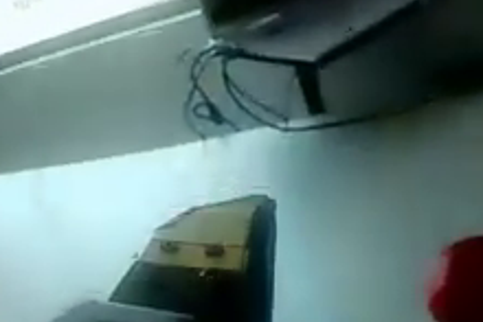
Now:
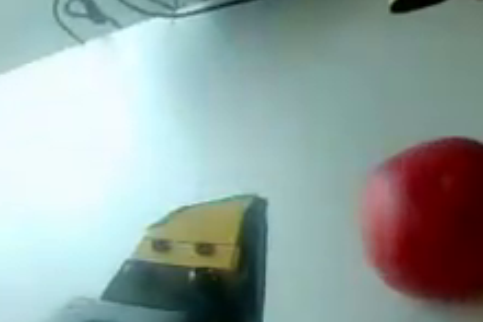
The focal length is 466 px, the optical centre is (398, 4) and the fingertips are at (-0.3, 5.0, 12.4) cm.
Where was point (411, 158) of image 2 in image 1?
[464, 241]
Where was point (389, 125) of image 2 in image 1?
[457, 225]
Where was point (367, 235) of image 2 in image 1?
[423, 293]
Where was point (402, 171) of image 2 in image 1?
[457, 252]
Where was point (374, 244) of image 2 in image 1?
[426, 297]
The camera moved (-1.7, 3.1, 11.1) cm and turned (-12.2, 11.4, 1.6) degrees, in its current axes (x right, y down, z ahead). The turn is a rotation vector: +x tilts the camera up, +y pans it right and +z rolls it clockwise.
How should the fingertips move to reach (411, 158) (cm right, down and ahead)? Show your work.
In image 1: (464, 241)
Lens distortion: too large to triangulate
Depth by eye: about 15.7 cm
Right of the camera: about 0.5 cm
Down from the camera: about 5.4 cm
Offset = (right, down, depth) - fingertips = (0.5, 5.4, 15.7) - (-0.3, 5.0, 12.4) = (0.8, 0.4, 3.3) cm
Between the fingers? no
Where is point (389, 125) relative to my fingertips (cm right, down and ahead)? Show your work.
In image 1: (457, 225)
Lens distortion: too large to triangulate
Depth by eye: about 27.1 cm
Right of the camera: about -0.5 cm
Down from the camera: about 7.2 cm
Offset = (right, down, depth) - fingertips = (-0.5, 7.2, 27.1) - (-0.3, 5.0, 12.4) = (-0.2, 2.2, 14.7) cm
Between the fingers? no
